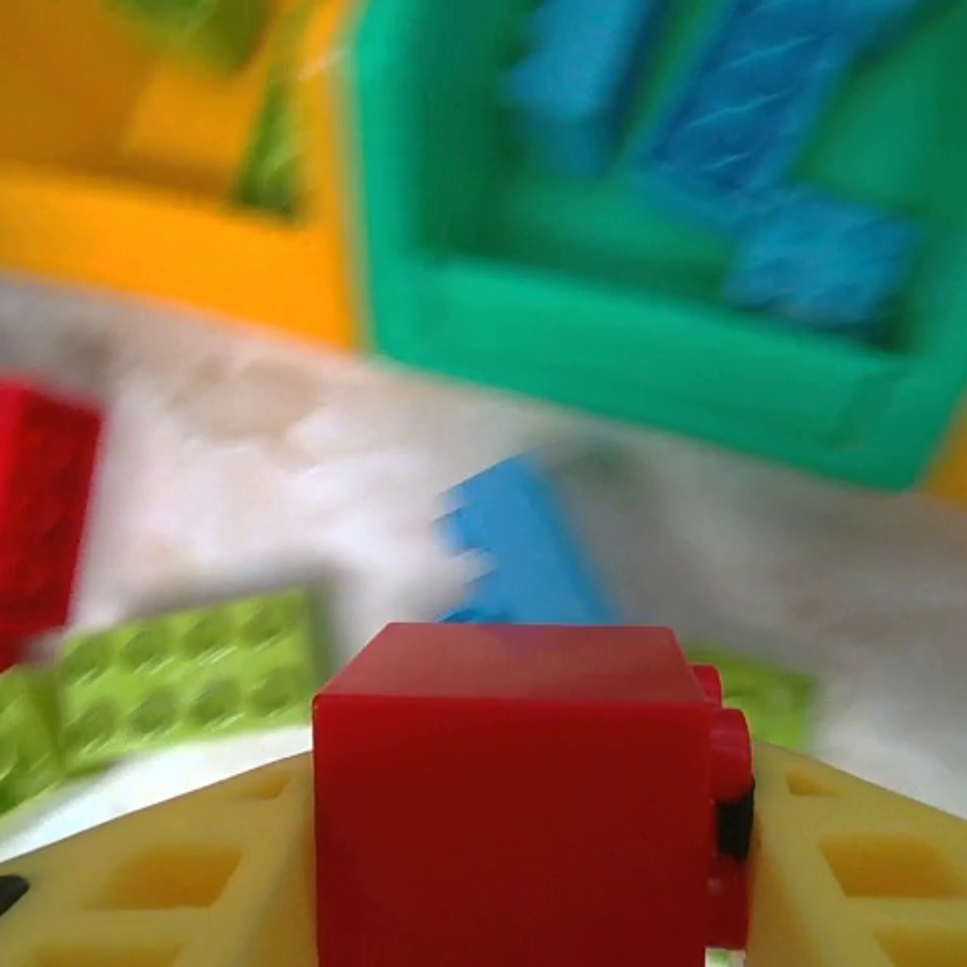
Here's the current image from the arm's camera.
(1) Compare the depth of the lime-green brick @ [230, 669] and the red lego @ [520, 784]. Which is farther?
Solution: The lime-green brick.
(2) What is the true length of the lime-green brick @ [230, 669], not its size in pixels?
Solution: 6.7 centimeters.
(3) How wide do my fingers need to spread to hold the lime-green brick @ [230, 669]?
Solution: 3.0 centimeters.
